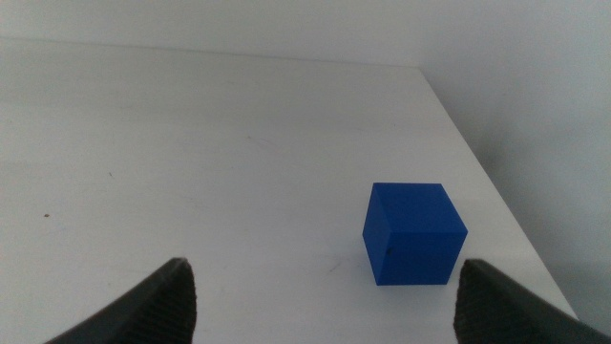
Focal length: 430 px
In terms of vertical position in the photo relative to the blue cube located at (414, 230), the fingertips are further down.
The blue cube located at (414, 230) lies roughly 6.5 inches from the fingertips.
